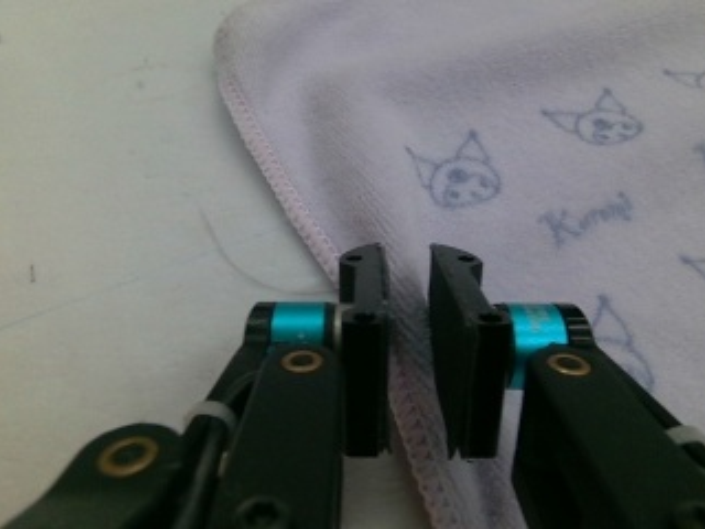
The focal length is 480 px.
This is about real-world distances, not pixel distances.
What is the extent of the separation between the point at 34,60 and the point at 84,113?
0.113 ft

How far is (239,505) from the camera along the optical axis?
4.7 cm

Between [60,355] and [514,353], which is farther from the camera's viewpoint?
[60,355]

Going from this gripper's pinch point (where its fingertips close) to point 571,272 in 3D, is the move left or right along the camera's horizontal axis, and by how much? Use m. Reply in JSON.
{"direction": "right", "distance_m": 0.045}

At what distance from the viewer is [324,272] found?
11.4 centimetres

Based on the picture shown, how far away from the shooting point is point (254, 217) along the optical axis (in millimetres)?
128

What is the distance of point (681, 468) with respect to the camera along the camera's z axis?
0.165ft

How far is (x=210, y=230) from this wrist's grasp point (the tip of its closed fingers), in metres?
0.05

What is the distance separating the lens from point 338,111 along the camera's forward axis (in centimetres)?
13.6

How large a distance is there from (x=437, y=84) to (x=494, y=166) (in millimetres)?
34

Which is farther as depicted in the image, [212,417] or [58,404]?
[58,404]

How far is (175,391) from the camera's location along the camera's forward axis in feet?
0.34

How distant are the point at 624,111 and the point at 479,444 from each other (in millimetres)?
131

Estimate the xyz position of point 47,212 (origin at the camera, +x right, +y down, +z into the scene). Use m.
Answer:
(-0.081, -0.014, 0.127)

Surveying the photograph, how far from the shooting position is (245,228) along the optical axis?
126 mm

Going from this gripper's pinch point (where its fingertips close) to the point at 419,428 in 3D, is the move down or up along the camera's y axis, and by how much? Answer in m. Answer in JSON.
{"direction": "down", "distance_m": 0.022}

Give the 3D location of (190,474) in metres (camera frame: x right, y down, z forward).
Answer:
(-0.019, 0.025, 0.056)

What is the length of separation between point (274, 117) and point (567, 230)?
0.09 m

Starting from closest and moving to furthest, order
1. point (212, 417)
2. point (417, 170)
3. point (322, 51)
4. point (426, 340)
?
point (212, 417) < point (426, 340) < point (417, 170) < point (322, 51)

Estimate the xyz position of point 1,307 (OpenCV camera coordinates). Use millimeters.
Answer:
(-82, 10, 112)

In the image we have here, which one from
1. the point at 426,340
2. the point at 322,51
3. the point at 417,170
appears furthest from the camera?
the point at 322,51

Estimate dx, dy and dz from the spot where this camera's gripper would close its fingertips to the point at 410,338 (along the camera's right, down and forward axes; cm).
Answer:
(0.0, 0.7, -1.8)

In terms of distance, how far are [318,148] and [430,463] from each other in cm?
8.3

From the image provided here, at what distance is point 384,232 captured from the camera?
0.11 metres

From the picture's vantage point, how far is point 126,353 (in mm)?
107

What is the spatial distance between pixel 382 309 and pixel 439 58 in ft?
0.37

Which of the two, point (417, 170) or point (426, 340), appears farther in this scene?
point (417, 170)
